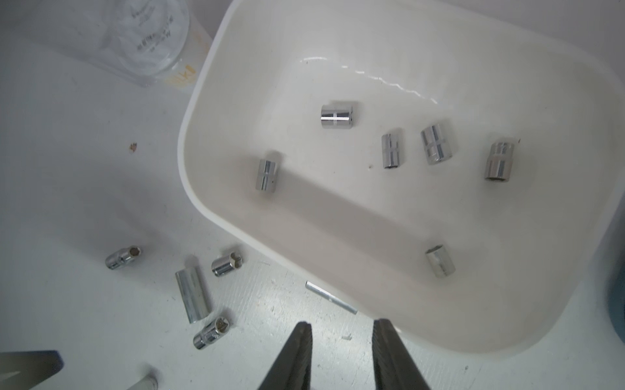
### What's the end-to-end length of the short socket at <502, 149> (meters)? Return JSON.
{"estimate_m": 0.029}

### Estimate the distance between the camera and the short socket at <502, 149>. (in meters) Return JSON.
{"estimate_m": 0.165}

